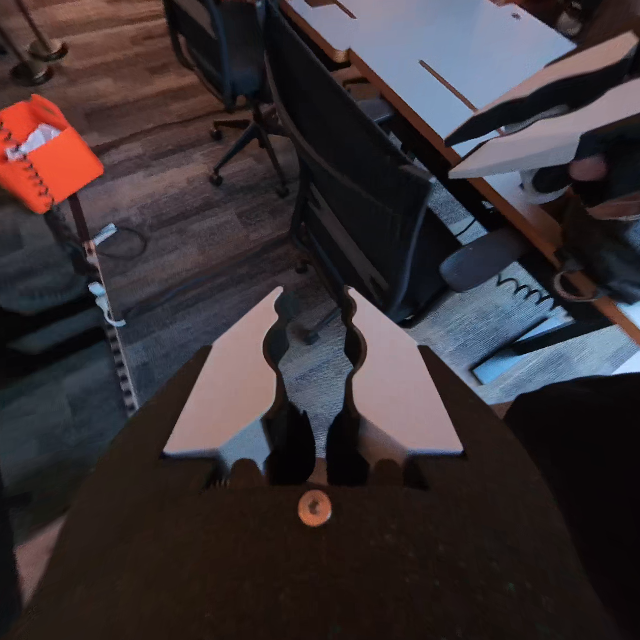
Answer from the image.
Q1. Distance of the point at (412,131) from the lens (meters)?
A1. 0.826 meters

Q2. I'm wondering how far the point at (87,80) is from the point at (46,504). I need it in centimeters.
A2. 255.4 centimeters

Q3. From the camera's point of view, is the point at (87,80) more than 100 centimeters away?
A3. yes

